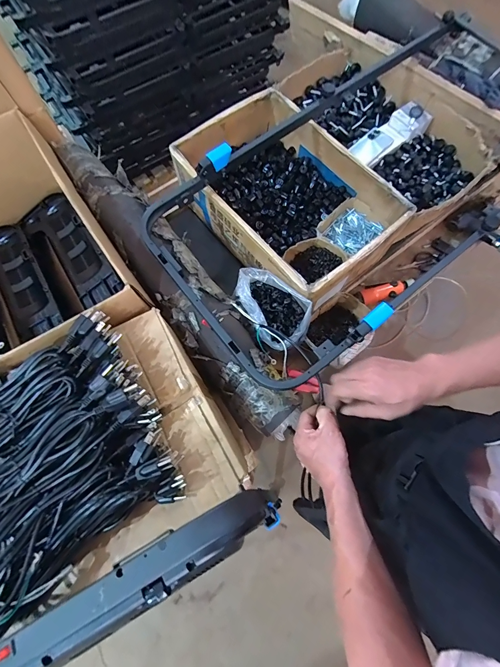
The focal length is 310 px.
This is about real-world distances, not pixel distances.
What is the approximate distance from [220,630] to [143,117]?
243.1 cm

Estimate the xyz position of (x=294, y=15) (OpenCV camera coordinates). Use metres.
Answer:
(0.148, -1.054, 1.038)

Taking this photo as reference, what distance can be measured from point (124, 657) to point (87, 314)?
140.6 centimetres

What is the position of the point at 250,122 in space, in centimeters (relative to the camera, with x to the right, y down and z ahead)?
(0.2, -58.7, 87.1)

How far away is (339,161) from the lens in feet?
2.619

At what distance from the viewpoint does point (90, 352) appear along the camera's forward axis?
1.606 feet

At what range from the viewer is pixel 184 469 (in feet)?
1.631

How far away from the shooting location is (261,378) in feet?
1.805

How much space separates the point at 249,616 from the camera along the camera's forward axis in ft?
3.906

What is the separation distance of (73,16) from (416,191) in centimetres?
127.0

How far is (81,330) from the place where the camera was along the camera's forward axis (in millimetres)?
497

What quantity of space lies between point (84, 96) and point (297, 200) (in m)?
1.044

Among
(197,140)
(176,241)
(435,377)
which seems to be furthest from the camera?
(197,140)

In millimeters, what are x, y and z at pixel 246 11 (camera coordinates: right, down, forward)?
(-17, -1617, 1574)

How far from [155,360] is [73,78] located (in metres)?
1.242

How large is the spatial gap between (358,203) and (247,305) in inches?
17.56

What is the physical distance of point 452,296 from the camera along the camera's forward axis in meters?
1.409

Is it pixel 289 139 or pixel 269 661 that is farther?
pixel 269 661

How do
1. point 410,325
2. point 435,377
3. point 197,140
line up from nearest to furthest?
point 435,377, point 197,140, point 410,325

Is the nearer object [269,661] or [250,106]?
[250,106]

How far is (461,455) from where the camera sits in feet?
1.174

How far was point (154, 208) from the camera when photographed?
66.2cm

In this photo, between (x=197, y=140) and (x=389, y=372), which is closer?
(x=389, y=372)
